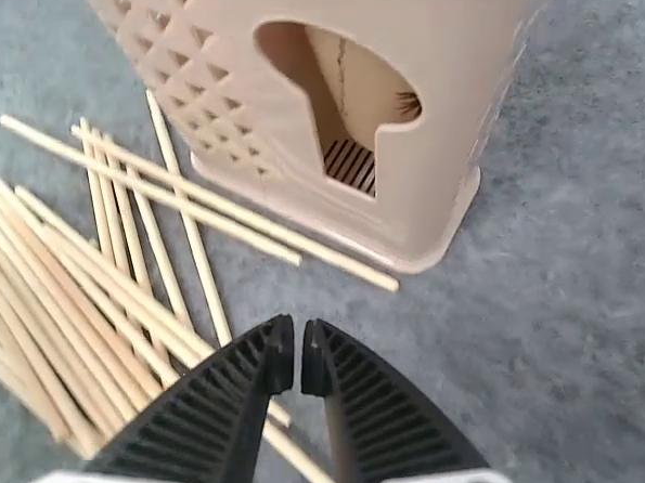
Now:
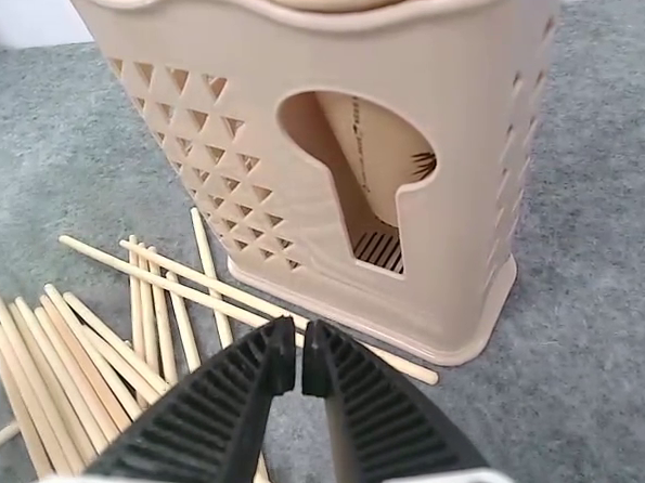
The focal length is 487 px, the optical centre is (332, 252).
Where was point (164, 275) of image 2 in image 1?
[124, 170]
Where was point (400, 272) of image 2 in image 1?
[371, 192]
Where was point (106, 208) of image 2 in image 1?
[48, 82]
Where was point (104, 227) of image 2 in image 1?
[49, 106]
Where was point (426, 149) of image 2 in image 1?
[411, 92]
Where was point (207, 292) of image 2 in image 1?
[172, 190]
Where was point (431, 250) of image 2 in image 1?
[405, 182]
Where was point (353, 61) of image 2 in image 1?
[345, 3]
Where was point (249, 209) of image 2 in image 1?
[217, 116]
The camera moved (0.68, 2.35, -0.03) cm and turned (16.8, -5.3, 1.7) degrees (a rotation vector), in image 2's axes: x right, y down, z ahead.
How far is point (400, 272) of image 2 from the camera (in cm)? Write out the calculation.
Match in image 1: (371, 192)
Lens distortion: small
Corrected for the turn = (371, 192) rotated by (-16.8, 5.3, -1.7) degrees = (418, 334)
Disparity in y = 334 − 272 = 62 px
Pixels from centre = 334 − 252 = 82 px
Depth = (focal length × move down − pixels from centre × move ahead) / disparity = (487 × 2.35 − 82 × (-0.03)) / 62 = (1144.45 − (-2.46)) / 62 = 1146.91 / 62 = 18.5 cm
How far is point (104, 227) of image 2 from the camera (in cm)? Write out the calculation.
Match in image 1: (49, 106)
Lens distortion: small
Corrected for the turn = (49, 106) rotated by (-16.8, 5.3, -1.7) degrees = (114, 263)
Disparity in y = 263 − 227 = 36 px
Pixels from centre = 263 − 252 = 11 px
Depth = (focal length × move down − pixels from centre × move ahead) / disparity = (487 × 2.35 − 11 × (-0.03)) / 36 = (1144.45 − (-0.33)) / 36 = 1144.78 / 36 = 31.8 cm
